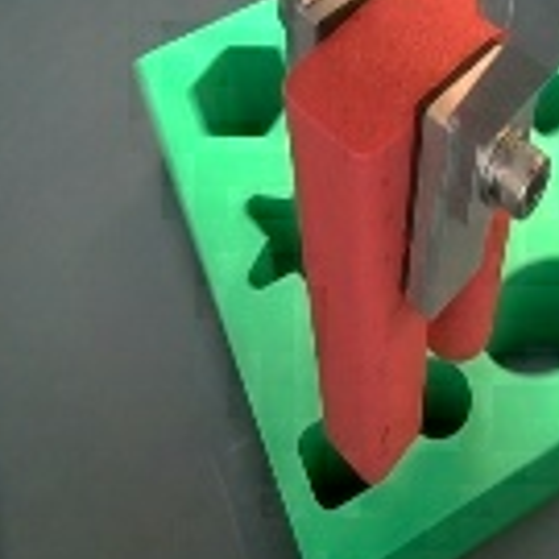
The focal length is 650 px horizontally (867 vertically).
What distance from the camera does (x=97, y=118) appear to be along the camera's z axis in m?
0.407

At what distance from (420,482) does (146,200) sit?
0.210 m

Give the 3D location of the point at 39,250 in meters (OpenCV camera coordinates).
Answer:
(-0.128, -0.011, 0.366)

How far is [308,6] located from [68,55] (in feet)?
1.103

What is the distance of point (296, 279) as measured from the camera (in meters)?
0.272

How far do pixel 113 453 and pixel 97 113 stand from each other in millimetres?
172

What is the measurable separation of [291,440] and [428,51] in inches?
5.53

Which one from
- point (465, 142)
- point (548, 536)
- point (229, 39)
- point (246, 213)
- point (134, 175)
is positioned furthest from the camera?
point (134, 175)

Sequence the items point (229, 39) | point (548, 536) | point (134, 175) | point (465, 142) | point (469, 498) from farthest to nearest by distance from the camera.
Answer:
point (134, 175) → point (229, 39) → point (548, 536) → point (469, 498) → point (465, 142)

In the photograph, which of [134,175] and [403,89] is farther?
[134,175]

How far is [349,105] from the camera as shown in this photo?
12.2 centimetres

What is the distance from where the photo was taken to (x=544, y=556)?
0.253 m

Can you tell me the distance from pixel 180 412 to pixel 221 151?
9.4 centimetres

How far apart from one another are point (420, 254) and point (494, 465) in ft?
0.380

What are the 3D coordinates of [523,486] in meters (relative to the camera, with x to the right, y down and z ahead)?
(0.094, 0.060, 0.238)

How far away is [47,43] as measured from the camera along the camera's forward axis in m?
0.444

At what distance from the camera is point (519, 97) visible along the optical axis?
0.357 ft

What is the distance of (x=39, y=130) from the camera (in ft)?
1.340

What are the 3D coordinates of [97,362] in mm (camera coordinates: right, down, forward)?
(-89, 31, 328)

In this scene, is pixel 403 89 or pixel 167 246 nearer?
pixel 403 89

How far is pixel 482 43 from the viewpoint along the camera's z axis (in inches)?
4.89

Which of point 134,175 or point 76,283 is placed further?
point 134,175

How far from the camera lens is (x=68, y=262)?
0.360 m
